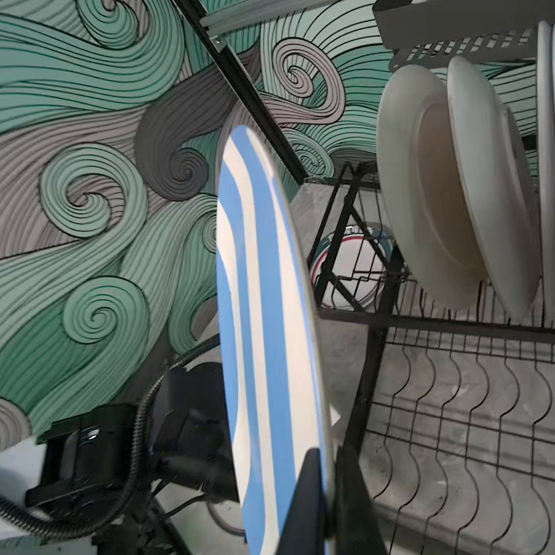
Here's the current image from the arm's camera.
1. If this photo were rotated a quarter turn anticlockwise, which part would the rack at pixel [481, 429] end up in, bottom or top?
top
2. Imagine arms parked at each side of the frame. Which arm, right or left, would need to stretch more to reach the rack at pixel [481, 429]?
left
